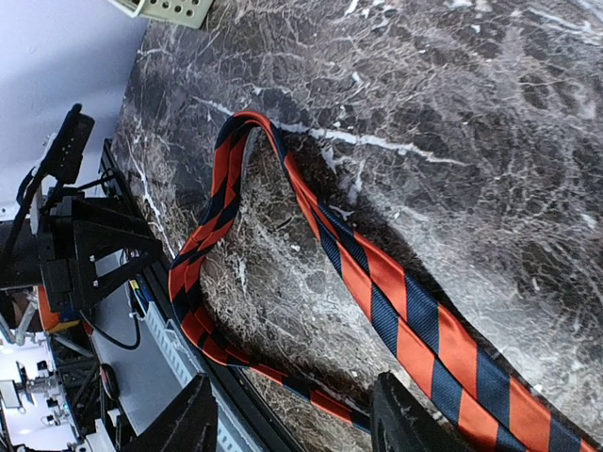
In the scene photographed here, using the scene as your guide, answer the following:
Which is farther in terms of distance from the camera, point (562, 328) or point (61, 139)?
point (61, 139)

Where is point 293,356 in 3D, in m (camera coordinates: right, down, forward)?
(0.001, 0.098, 0.232)

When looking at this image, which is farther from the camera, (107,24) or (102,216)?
(107,24)

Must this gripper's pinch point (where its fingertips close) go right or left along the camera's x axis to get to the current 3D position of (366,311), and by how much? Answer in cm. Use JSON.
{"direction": "right", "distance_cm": 4.4}

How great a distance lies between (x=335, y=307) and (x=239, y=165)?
0.133 metres

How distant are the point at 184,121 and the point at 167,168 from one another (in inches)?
2.45

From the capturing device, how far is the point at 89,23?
16.04 inches

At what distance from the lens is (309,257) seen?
218 mm

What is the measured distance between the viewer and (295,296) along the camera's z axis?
0.751 feet

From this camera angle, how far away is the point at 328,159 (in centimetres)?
20.5

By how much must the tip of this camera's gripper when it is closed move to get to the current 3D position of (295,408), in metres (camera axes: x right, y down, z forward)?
(0.002, 0.094, 0.138)

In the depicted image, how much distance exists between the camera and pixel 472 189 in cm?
14.5

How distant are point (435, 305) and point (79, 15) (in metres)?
0.640

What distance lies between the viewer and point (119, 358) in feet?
1.781

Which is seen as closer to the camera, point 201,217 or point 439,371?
point 439,371

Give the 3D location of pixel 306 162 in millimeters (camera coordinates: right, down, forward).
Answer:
(9, -44, 217)

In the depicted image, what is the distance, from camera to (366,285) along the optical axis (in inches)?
7.15

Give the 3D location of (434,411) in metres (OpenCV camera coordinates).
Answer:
(0.084, 0.109, 0.157)

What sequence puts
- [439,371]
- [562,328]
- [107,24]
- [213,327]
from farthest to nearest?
[107,24], [213,327], [439,371], [562,328]

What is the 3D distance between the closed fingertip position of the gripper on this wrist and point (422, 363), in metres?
0.101

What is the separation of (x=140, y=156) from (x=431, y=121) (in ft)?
1.293

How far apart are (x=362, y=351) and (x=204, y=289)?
17.8 centimetres

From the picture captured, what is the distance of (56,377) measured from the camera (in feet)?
7.551

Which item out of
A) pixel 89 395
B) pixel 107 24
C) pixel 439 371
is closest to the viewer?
pixel 439 371

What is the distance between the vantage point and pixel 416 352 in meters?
0.162

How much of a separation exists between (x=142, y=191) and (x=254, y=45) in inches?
10.38

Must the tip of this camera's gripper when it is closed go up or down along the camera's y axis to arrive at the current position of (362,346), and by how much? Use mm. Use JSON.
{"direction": "down", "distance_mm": 24}
